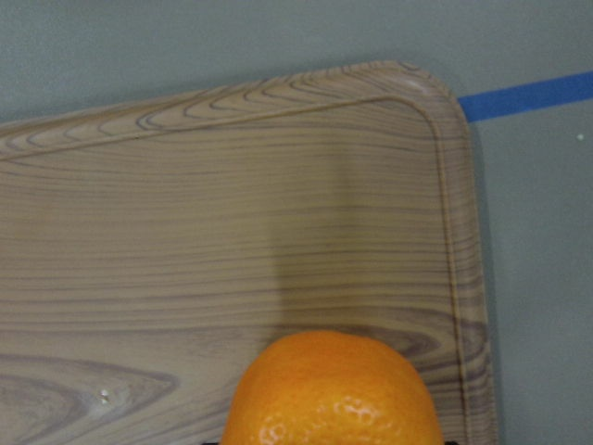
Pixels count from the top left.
The spot at pixel (118, 205) to the spot at pixel (395, 119), how far? I need it in inches. Answer: Roughly 4.1 inches.
Give me the depth of the spot at pixel (395, 119). I need it in inches. Answer: Roughly 5.9 inches.
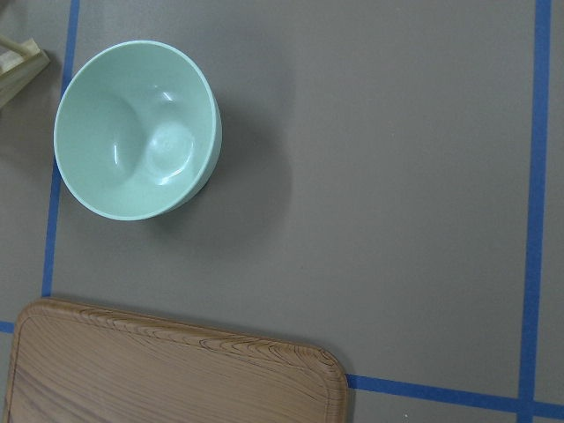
The spot at pixel (162, 25) to the spot at pixel (348, 243), how far? I need it in inches. Answer: Roughly 10.0 inches.
Give me the depth of the spot at pixel (236, 194). I need it in inches. Answer: Roughly 13.3 inches.
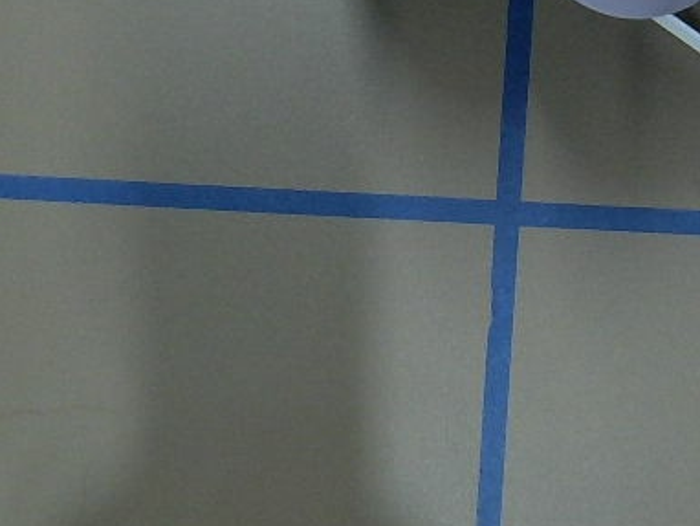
The spot at pixel (543, 482) to the spot at pixel (548, 422), how far? I need it in inches. Answer: Roughly 1.0 inches.
Give me the depth of the spot at pixel (96, 176). I need it in inches. Answer: Roughly 14.2 inches.
